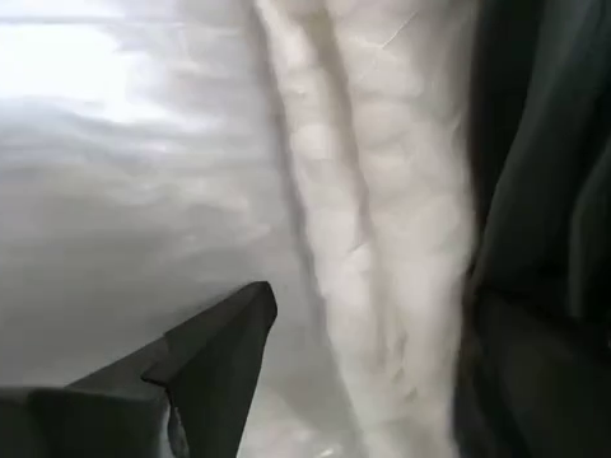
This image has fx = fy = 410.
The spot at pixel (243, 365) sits 0.089m from the camera.
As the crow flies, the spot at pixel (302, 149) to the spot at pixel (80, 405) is 0.070m.
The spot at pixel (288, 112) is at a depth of 0.095m.
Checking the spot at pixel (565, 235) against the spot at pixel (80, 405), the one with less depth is the spot at pixel (80, 405).
